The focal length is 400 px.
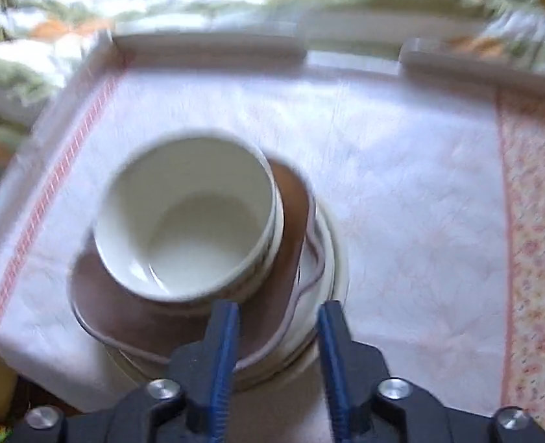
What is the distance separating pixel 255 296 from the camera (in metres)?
0.23

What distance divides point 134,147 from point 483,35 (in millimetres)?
684

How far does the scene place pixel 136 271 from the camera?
24.7 cm

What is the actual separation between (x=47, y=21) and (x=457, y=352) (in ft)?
3.63

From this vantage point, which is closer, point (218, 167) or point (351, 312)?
point (218, 167)

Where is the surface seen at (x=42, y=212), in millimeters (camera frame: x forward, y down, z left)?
(376, -8, 245)

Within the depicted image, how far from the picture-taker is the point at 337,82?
0.41 meters

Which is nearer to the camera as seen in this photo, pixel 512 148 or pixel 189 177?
pixel 189 177

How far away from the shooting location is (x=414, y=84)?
1.299ft

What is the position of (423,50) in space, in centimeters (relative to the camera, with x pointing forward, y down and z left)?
(38.7, -18.7, -16.6)

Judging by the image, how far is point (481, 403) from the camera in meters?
0.25

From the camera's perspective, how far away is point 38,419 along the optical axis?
68 mm

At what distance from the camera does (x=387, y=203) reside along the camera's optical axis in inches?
13.33

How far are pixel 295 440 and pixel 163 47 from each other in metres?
0.46

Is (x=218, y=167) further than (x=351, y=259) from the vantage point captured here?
No

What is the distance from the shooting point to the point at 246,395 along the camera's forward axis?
0.28m

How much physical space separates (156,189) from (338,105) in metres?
0.22

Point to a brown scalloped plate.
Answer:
(143,314)
